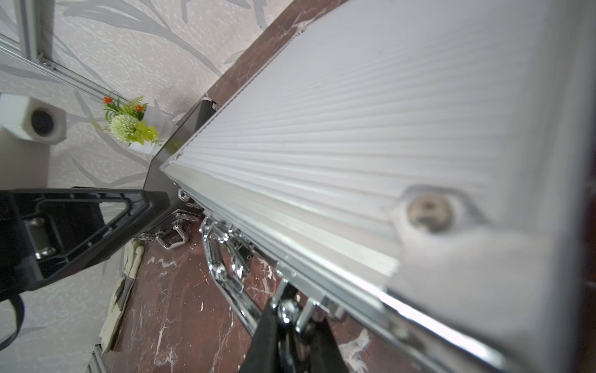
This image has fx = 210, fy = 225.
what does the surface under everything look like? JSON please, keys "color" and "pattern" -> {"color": "reddish brown", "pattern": "marble-like with pale veins"}
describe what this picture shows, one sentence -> A tilted close-up of a white ribbed panel with a metallic frame, with shiny metal links below it, black parts at the left, and a small bunch of flowers near a patterned wall.
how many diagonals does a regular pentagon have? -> A regular pentagon has 5 diagonals.
Could you estimate how far pixel (60, 45) is from the camera (inches)? -> Estimated at 23.3 inches.
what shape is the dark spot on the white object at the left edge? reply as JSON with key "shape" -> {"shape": "round"}
How much is the distance from the spot at (286, 309) to pixel (148, 82) (inches)? -> roughly 33.5 inches
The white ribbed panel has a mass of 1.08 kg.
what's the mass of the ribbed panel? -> The ribbed panel has a mass of 1.08 kg.
